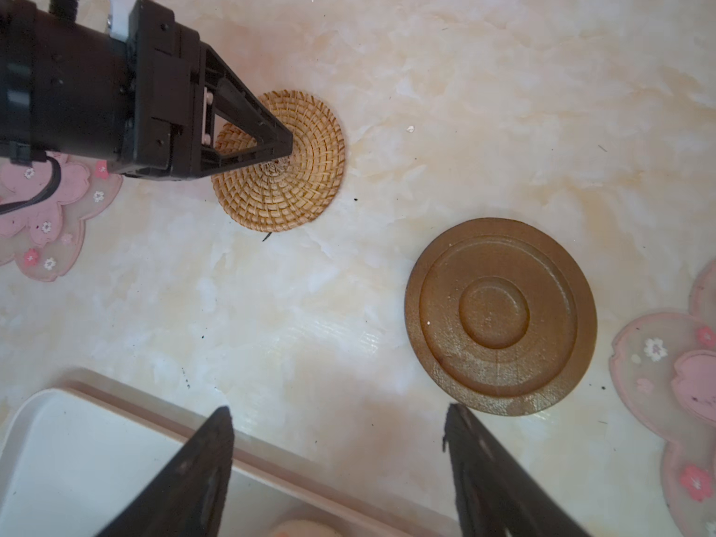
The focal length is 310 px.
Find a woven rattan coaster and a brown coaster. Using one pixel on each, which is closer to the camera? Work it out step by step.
Woven rattan coaster: pixel (276, 195), depth ≈ 23.4 cm
Brown coaster: pixel (501, 311), depth ≈ 19.4 cm
Comparison: 19.4 < 23.4
Closer to the camera: brown coaster
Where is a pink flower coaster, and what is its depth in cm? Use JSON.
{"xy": [37, 236], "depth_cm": 26.7}
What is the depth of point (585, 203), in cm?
20.5
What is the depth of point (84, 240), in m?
0.26
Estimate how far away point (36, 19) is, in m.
0.12
